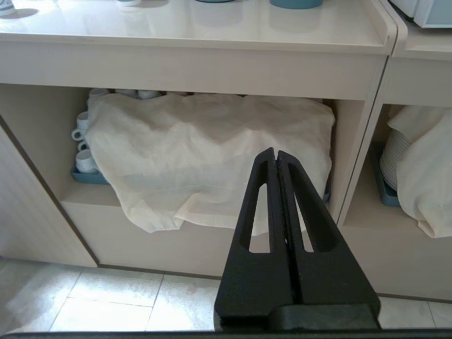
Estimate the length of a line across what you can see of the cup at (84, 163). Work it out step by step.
Actual size ≈ 7.1 cm
Opposite edges: (80, 151), (89, 173)
Apparent size = √((89 - 80)² + (173 - 151)²) = 24 px
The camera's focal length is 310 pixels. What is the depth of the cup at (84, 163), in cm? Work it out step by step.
Depth = focal length · actual size / apparent size = 310 · 7.1 / 24 = 91.7 cm
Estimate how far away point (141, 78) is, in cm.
60.0
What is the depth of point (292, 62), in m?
0.54
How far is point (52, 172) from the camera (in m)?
0.88
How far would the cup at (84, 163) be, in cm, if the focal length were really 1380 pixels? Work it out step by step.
Depth = focal length · actual size / apparent size = 1380 · 7.1 / 24 = 408.2 cm
